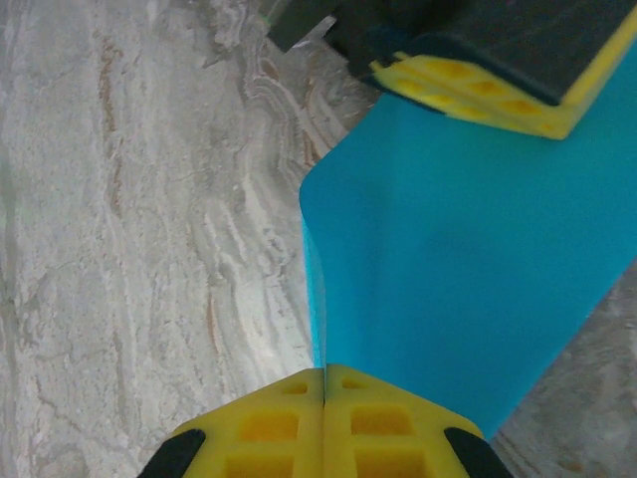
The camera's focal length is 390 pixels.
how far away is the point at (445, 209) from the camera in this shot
13.0 centimeters.
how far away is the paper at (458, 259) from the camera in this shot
12.5 centimeters.
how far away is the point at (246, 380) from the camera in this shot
15.2 centimeters.
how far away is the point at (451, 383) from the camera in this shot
11.9 centimeters.
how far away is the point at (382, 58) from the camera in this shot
9.7 centimeters.
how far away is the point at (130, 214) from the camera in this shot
19.9 centimeters.
